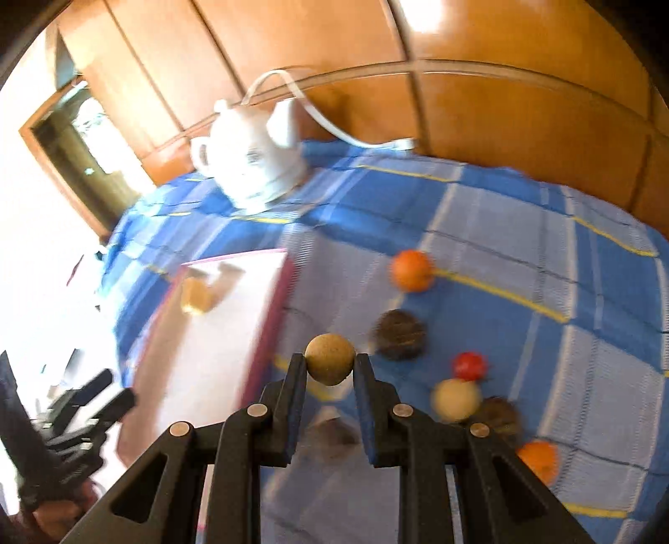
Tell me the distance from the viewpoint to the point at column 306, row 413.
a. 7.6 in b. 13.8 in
a
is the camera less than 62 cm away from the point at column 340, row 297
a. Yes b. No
a
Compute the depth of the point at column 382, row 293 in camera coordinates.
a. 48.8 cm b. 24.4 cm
b
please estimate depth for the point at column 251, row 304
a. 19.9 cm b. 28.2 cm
b
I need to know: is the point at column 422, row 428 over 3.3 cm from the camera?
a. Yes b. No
a
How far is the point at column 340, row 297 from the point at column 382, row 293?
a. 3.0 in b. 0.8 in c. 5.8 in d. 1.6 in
d
